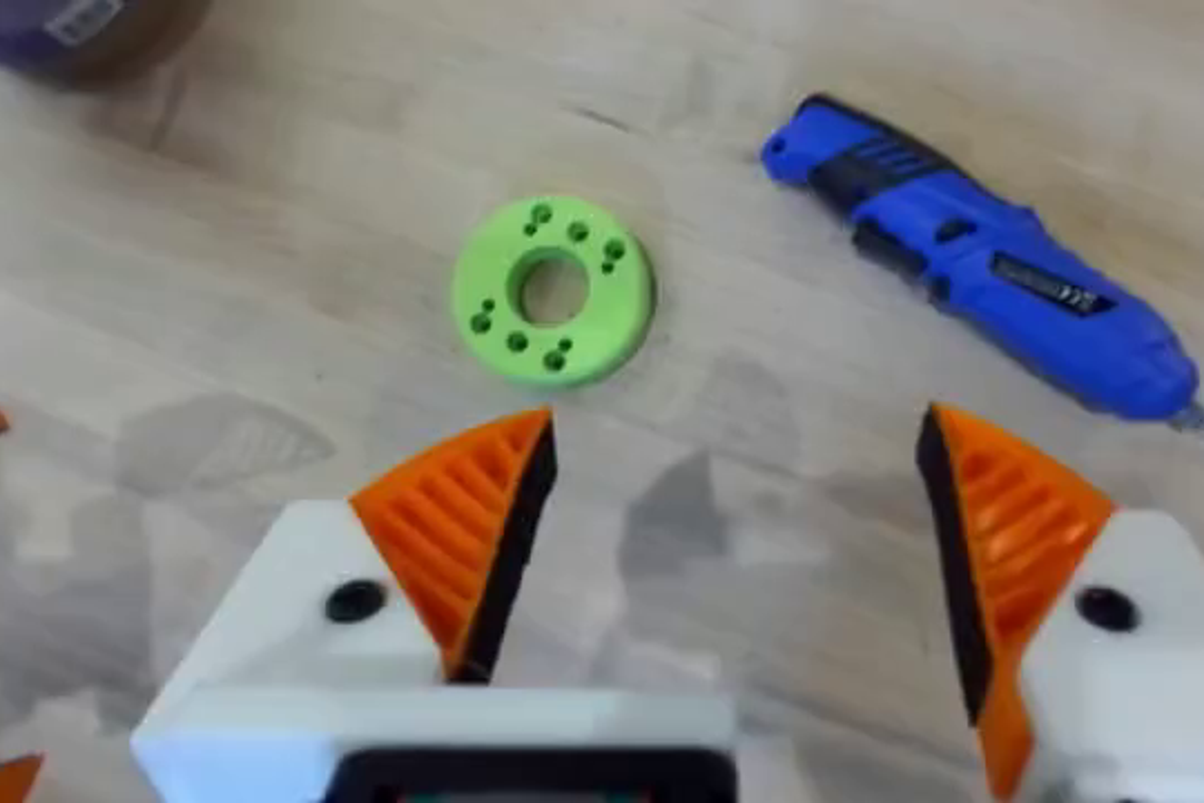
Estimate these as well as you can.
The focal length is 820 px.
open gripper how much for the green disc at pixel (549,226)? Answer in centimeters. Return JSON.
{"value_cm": 9.0}
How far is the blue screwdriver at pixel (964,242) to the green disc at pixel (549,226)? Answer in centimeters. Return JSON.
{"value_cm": 18.2}
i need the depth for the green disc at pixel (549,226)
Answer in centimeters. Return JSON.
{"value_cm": 37.1}
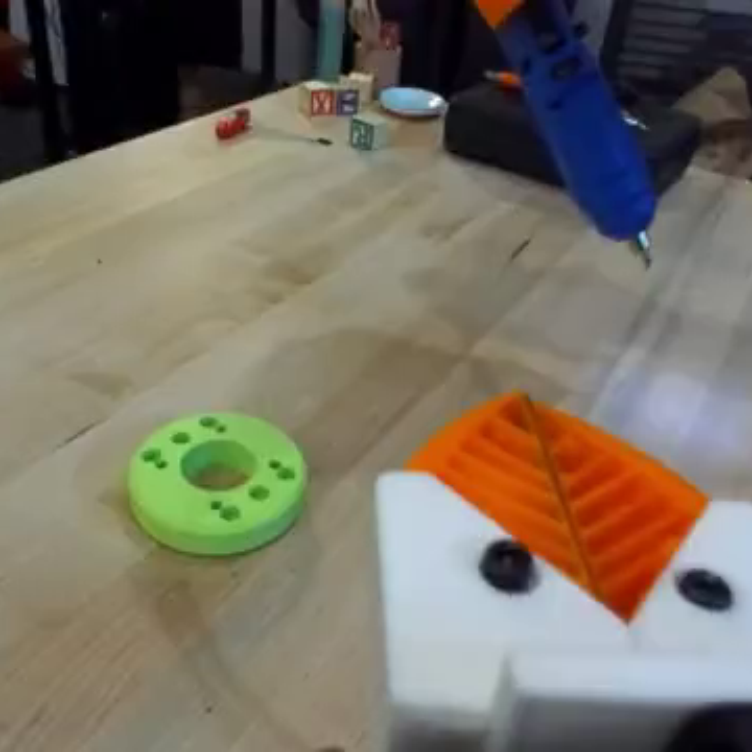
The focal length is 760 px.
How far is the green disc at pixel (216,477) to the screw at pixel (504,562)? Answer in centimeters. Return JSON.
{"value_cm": 30.0}
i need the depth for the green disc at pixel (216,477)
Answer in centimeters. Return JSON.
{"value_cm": 39.9}
